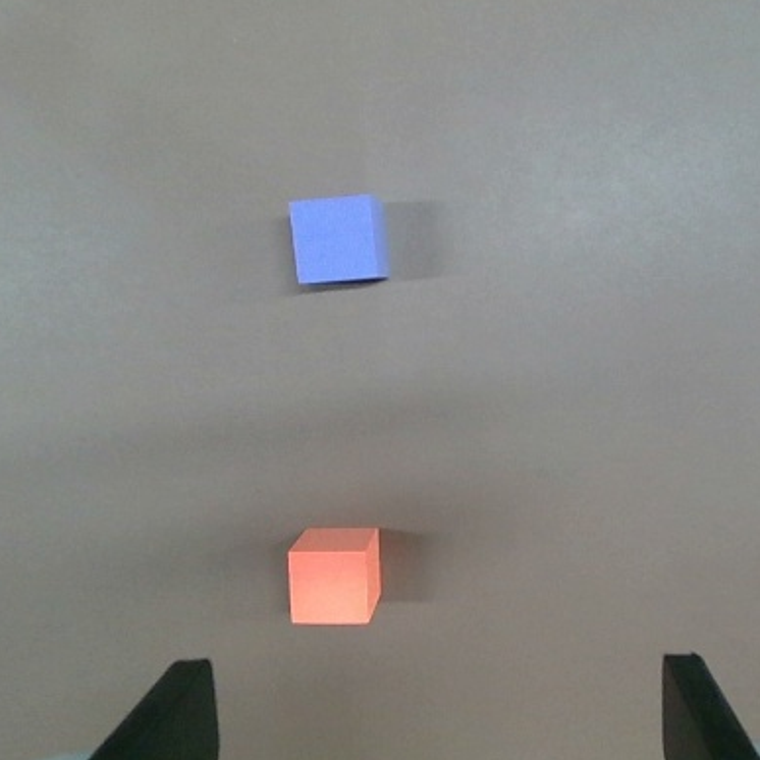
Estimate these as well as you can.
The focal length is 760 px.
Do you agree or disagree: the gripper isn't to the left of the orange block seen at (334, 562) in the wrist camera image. Agree.
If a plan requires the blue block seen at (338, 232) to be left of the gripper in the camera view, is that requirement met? Yes.
